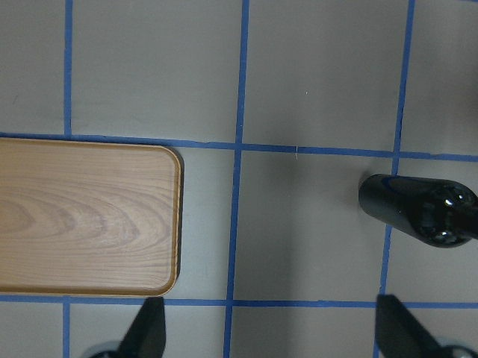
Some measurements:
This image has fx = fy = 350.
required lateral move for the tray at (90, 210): left
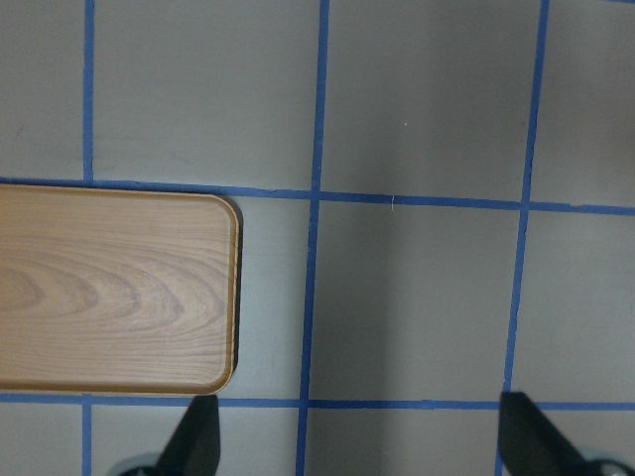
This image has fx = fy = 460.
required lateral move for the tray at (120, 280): left
